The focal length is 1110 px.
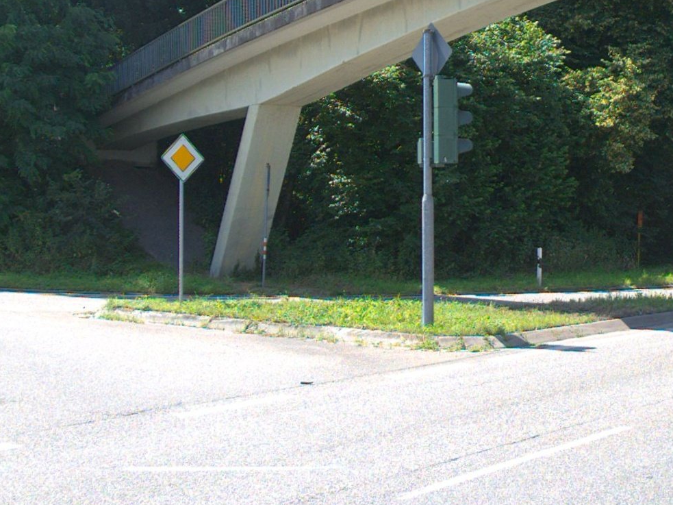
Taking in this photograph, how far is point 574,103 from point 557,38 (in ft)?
11.7

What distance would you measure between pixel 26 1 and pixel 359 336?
20.7 metres

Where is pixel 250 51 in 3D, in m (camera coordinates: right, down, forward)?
(-2.08, -4.67, 27.22)

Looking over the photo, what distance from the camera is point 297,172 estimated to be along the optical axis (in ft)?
115

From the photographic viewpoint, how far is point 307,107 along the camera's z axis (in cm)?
2992

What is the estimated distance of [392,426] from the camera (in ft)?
29.5

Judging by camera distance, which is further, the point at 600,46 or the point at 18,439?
the point at 600,46

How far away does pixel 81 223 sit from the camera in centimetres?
3083

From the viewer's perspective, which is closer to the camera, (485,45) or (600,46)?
(485,45)

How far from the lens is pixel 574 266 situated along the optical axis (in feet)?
104

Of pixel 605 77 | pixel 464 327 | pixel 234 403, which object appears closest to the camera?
pixel 234 403

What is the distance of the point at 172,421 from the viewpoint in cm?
949

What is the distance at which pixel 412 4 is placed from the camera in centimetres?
2181

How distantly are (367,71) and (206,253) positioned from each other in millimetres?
10874

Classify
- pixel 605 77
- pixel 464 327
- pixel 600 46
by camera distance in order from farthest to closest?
1. pixel 600 46
2. pixel 605 77
3. pixel 464 327

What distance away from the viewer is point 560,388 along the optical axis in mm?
10796

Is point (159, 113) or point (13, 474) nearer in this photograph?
point (13, 474)

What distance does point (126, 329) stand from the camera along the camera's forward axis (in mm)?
17794

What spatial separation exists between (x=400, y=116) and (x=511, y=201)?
464cm

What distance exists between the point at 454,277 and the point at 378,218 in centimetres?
490

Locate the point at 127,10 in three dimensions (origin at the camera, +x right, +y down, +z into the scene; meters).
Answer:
(-7.02, -7.77, 37.87)

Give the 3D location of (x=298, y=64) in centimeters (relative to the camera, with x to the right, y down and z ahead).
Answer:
(-87, -417, 2589)

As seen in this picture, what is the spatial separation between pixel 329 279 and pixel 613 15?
1439 cm
